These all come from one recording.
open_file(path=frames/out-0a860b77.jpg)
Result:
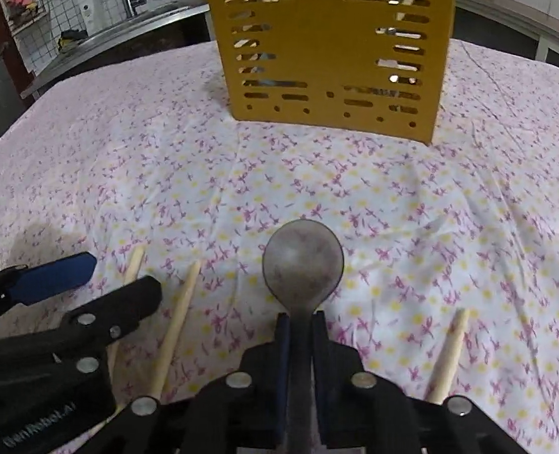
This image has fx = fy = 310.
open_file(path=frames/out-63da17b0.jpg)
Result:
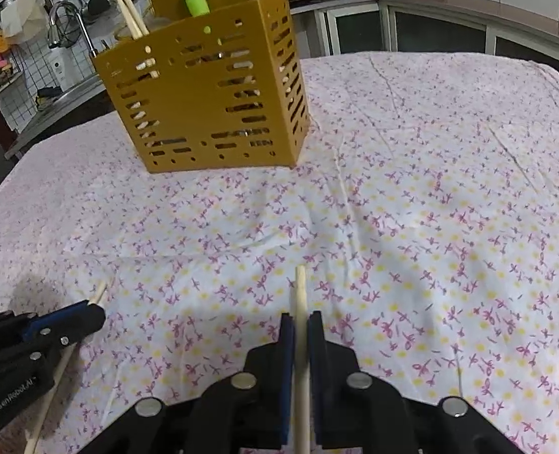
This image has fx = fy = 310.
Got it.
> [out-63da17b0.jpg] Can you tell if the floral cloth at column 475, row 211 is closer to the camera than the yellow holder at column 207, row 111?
Yes.
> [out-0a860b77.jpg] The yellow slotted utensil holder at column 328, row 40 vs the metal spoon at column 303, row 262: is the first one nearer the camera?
No.
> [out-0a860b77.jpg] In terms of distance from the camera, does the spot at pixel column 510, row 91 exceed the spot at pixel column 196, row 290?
Yes.
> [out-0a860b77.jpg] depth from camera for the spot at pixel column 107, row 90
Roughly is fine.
34 cm, roughly.
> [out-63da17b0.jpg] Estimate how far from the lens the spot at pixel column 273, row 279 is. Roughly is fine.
Its depth is about 17 cm.
